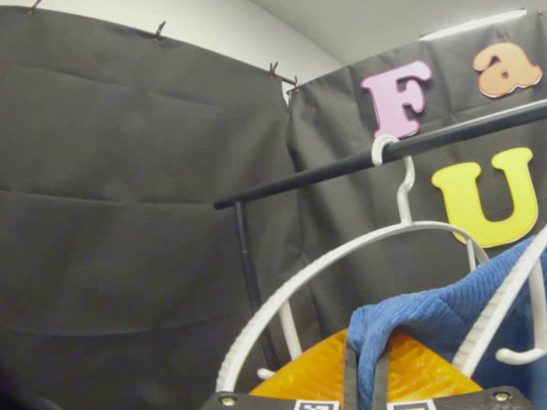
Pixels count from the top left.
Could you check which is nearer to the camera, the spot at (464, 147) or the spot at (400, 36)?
the spot at (464, 147)
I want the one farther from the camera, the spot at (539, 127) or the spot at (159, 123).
the spot at (159, 123)
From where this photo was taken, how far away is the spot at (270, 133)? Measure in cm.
121.9 centimeters
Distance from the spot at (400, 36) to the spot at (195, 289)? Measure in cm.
271.7 centimeters
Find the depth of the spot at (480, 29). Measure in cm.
73.1 centimeters
